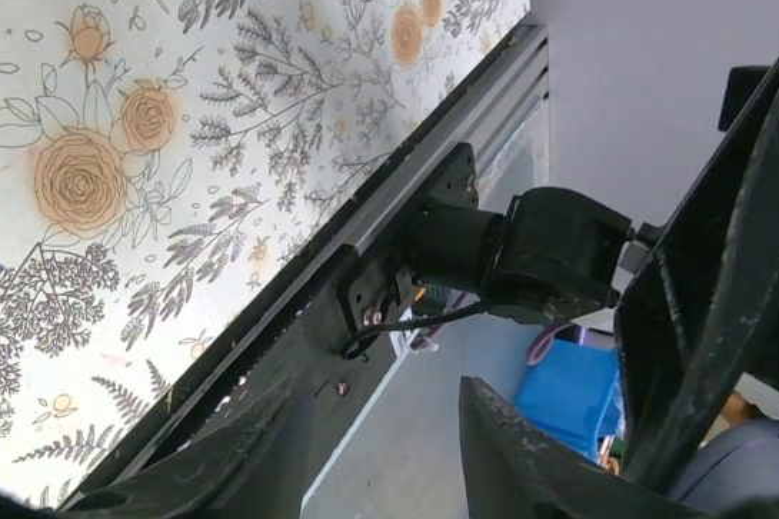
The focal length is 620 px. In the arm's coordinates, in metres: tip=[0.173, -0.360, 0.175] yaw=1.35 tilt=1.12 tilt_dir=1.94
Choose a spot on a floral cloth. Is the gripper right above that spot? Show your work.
Floral cloth: at (117, 117)
Spot straight below the gripper: (382, 386)
Offset right in the picture: about 0.054 m (measured parallel to the ground, though from here the point appears left of the landing spot)
Offset up in the picture: about 0.056 m
Picture right, in the arm's axes = (cos(yaw), sin(yaw)) = (cos(1.35), sin(1.35)) = (0.219, 0.976)
Picture up, in the arm's axes = (-sin(yaw), cos(yaw)) = (-0.976, 0.219)
Move = offset right * picture right + offset up * picture up = 0.054 * (0.219, 0.976) + 0.056 * (-0.976, 0.219) = (-0.043, 0.065) m
Target = tip + move = (0.173, -0.360) + (-0.043, 0.065) = (0.130, -0.295) m
Distance to move = sqrt((-0.043)^2 + 0.065^2) = 0.078 m
Lined up (within 0.02 m)? 0.078 >= 0.02, so no
